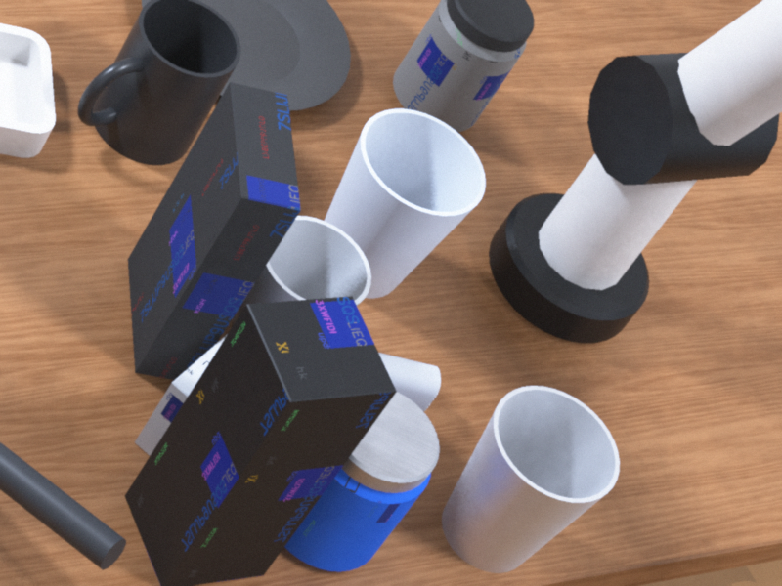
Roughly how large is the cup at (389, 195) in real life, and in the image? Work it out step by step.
Physical span ≈ 10.3 cm
Edge pixels: (349, 237), (454, 130)
Apparent span = √((454 − 349)² + (237 − 130)²) = 150 px
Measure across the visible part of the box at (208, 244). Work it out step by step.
Physical span ≈ 19.9 cm
Edge pixels: (135, 371), (288, 106)
Apparent span = √((288 − 135)² + (371 − 106)²) = 306 px
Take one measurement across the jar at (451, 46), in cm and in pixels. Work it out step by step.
Physical span ≈ 6.8 cm
Edge pixels: (423, 28), (504, 79)
Apparent span = √((504 − 423)² + (79 − 28)²) = 96 px
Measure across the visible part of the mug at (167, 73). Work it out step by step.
Physical span ≈ 11.5 cm
Edge pixels: (115, 149), (213, 10)
Apparent span = √((213 − 115)² + (149 − 10)²) = 170 px
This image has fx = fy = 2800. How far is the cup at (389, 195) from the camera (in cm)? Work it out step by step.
Depth = focal length × physical span / apparent span = 2800 × 10.3 / 150 = 192.3 cm
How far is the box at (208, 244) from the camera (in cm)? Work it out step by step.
Depth = focal length × physical span / apparent span = 2800 × 19.9 / 306 = 182.1 cm
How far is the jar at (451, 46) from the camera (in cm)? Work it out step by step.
Depth = focal length × physical span / apparent span = 2800 × 6.8 / 96 = 198.3 cm
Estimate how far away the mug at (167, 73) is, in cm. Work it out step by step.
Depth = focal length × physical span / apparent span = 2800 × 11.5 / 170 = 189.4 cm
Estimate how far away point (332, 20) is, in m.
2.043
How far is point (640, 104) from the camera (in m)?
1.831
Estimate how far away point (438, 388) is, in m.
1.832
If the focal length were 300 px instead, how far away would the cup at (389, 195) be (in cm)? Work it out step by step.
Depth = focal length × physical span / apparent span = 300 × 10.3 / 150 = 20.6 cm
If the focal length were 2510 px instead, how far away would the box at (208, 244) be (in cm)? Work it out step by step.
Depth = focal length × physical span / apparent span = 2510 × 19.9 / 306 = 163.2 cm
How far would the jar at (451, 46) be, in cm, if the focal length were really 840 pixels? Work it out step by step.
Depth = focal length × physical span / apparent span = 840 × 6.8 / 96 = 59.5 cm
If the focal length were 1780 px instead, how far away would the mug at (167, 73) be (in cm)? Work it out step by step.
Depth = focal length × physical span / apparent span = 1780 × 11.5 / 170 = 120.4 cm
